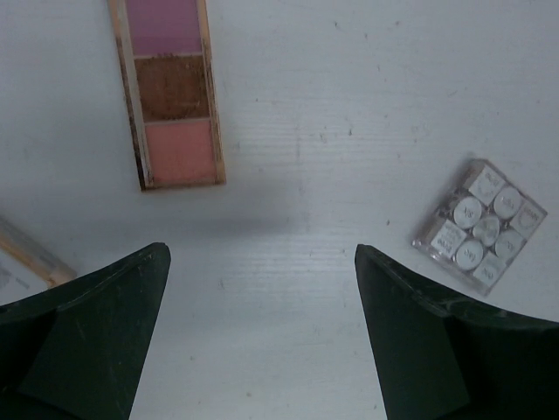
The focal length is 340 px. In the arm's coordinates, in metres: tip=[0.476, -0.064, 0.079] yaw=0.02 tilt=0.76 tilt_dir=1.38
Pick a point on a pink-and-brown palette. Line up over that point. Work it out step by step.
Pink-and-brown palette: at (170, 92)
Where the gripper would land: (245, 228)
Offset right in the image ≈ -0.039 m
Offset up in the image ≈ 0.075 m
Image right, in the arm's axes = (cos(yaw), sin(yaw)) = (cos(0.02), sin(0.02)) = (1.000, 0.020)
Image up, in the arm's axes = (-sin(yaw), cos(yaw)) = (-0.020, 1.000)
Move = offset right × image right + offset up × image up = -0.039 × (1.000, 0.020) + 0.075 × (-0.020, 1.000) = (-0.041, 0.074) m
New position = tip + move = (0.476, -0.064) + (-0.041, 0.074) = (0.435, 0.010) m
Length of the move = √((-0.041)² + 0.074²) = 0.085 m
Lined up already (within 0.02 m)? 0.085 ≥ 0.02, so no
